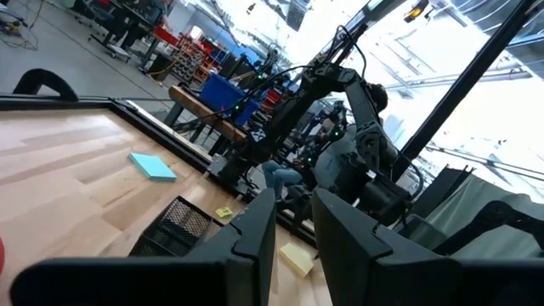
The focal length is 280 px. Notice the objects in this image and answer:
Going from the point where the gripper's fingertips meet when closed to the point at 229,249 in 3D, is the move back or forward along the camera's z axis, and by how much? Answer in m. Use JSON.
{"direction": "back", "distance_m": 0.049}

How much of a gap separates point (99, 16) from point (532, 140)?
707.7 centimetres

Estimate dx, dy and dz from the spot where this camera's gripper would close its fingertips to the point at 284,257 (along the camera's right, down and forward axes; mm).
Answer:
(14, 211, 511)

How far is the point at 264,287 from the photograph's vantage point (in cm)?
6.8

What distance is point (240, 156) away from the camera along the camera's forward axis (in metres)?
0.752

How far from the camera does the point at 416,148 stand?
73.6 centimetres

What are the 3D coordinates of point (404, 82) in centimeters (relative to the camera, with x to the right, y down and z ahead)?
(218.6, -122.8, 459.2)

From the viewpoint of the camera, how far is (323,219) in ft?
0.293

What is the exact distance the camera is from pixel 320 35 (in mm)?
4942

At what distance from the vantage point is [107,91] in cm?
352.6

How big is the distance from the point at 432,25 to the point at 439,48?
395mm

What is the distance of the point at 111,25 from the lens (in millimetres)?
5074

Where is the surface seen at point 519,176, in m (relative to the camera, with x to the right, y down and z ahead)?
(3.225, 0.277, 3.570)

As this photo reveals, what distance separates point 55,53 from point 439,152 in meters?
5.694

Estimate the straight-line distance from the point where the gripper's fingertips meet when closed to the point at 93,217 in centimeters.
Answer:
36.0

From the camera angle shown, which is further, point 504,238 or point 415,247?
point 504,238

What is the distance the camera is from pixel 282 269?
22.33 inches

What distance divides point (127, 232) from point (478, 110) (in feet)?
14.550

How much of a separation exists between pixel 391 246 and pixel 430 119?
77.7 cm

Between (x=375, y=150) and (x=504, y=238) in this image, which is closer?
(x=375, y=150)

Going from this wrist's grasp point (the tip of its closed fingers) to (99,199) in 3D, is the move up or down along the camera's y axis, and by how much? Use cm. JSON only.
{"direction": "down", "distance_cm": 4.6}

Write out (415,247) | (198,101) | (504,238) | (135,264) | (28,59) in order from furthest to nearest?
1. (28,59)
2. (504,238)
3. (198,101)
4. (415,247)
5. (135,264)

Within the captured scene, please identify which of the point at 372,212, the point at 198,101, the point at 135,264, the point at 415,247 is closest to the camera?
the point at 135,264

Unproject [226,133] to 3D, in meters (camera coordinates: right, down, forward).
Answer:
(-0.303, -0.137, 1.771)

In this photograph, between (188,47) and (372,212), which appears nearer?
(372,212)

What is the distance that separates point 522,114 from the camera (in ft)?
10.449

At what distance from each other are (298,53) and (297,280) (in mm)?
5039
